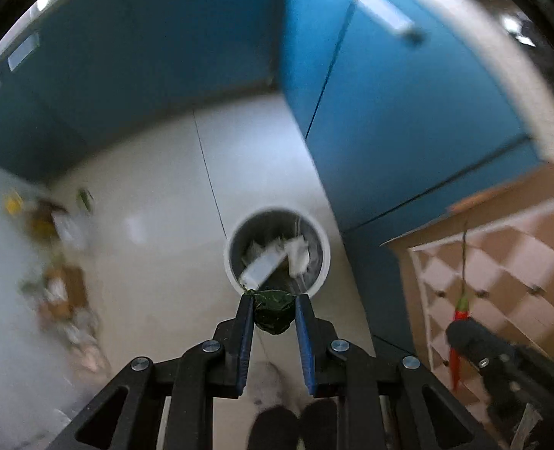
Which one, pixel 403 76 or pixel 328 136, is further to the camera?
pixel 328 136

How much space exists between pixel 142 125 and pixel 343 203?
839 millimetres

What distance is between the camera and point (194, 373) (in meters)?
0.057

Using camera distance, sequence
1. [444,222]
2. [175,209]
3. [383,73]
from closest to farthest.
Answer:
[444,222] → [383,73] → [175,209]

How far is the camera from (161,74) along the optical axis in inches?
22.82

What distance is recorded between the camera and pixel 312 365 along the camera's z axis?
0.064 m

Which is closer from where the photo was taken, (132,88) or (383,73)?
(383,73)

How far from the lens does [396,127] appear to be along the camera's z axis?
316mm

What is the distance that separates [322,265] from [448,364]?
35.4 cm

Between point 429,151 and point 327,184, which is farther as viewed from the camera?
point 327,184

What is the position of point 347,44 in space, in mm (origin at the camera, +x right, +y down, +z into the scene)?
(133, -343, 329)

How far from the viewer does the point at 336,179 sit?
1.994 ft

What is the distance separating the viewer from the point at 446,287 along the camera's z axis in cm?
25.8

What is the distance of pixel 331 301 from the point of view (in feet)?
2.485

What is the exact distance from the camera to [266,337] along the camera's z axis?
0.715m

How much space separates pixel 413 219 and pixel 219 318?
25.57 inches

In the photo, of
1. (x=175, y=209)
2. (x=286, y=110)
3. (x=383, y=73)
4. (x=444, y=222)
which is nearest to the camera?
(x=444, y=222)

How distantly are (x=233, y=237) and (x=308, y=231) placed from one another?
0.186 m

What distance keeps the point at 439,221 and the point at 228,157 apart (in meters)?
0.740

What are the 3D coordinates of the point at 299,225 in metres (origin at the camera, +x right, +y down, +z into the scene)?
(0.058, 0.001, 0.589)

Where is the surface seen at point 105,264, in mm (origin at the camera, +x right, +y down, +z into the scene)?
(-665, 142, 714)

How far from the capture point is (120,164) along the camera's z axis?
796mm

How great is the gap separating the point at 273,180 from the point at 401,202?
52.2cm
